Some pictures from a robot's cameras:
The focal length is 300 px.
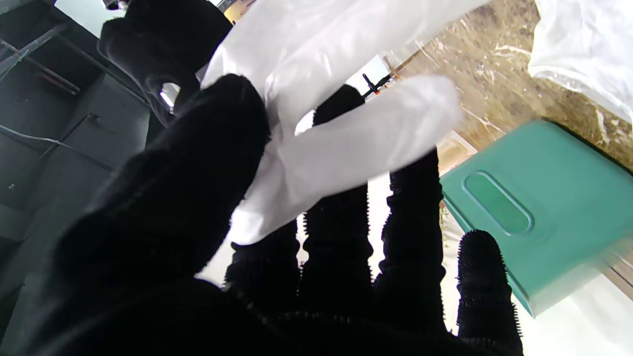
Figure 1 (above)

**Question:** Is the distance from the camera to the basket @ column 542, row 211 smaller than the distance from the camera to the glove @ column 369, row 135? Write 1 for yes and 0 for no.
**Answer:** 0

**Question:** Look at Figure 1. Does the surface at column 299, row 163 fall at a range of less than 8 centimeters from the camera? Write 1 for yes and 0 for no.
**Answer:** 0

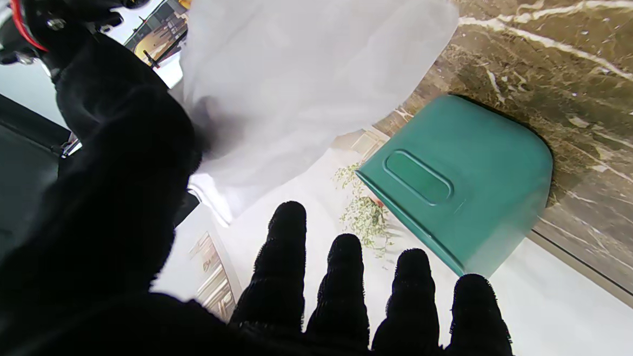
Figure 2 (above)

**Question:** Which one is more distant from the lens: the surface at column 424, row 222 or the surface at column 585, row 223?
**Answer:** The more distant is the surface at column 585, row 223.

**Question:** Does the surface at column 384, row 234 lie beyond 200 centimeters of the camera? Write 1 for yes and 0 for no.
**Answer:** 0

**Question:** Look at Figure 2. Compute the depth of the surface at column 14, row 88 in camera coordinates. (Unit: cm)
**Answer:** Close to 271.8 centimeters.

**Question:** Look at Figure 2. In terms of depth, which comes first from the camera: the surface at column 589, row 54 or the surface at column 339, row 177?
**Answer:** The surface at column 589, row 54 is closer.

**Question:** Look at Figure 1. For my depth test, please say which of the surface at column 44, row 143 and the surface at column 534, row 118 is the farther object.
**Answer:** Looks like the surface at column 44, row 143.

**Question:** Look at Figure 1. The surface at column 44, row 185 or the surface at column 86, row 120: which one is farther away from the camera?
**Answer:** Probably the surface at column 86, row 120.

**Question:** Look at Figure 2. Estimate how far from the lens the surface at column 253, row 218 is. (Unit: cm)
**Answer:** Looks like 101.5 centimeters.

